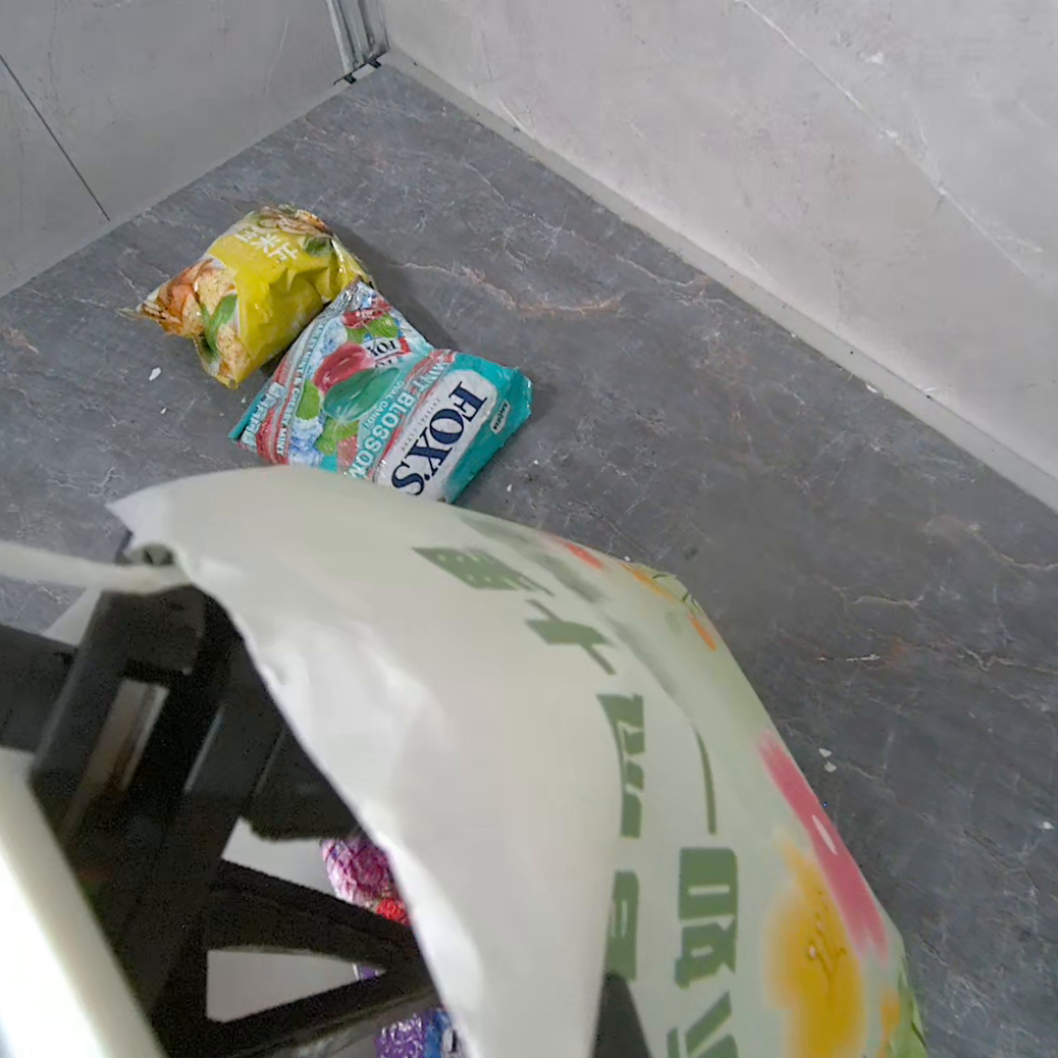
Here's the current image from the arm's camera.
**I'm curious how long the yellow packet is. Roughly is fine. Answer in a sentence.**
My estimate is 11 centimeters.

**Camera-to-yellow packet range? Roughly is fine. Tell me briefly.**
42 centimeters, roughly.

